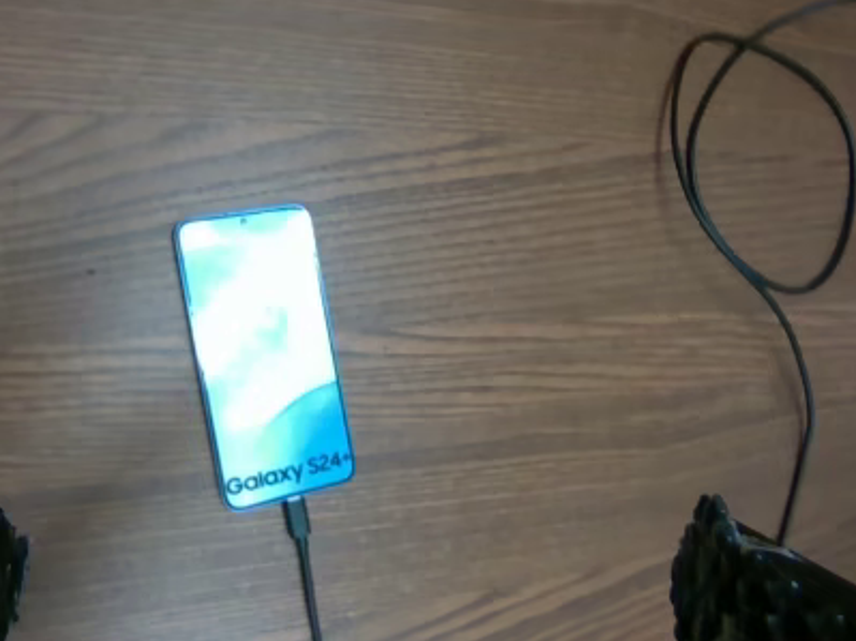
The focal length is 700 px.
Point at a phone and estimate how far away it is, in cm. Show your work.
Pixel: (249, 251)
Edges: (239, 213), (292, 495)
Size in the image = sqrt((292 - 239)**2 + (495 - 213)**2) = 287 px
Actual size ~ 15.6 cm
Distance = focal length * actual size / size in the image = 700 * 15.6 / 287 = 38.0 cm
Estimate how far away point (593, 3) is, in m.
0.485
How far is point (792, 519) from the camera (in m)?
0.515
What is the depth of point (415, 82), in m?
0.433
